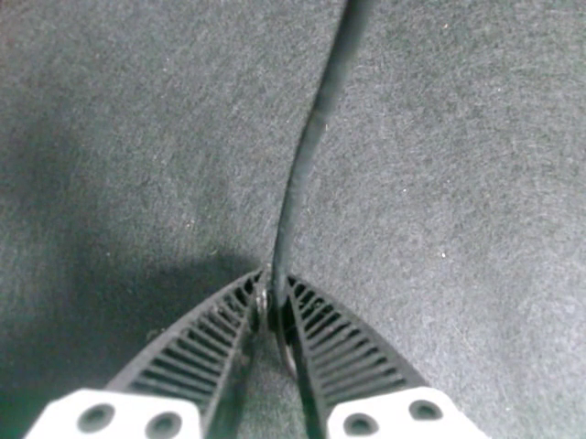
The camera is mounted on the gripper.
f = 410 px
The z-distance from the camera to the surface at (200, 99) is 15.5 cm.
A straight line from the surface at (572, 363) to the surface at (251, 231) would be 11.6 cm long.
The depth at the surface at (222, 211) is 14.9 cm.
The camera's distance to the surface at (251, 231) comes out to 14.8 cm.
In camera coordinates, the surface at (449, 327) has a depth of 14.0 cm.
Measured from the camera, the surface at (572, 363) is 13.7 cm away.
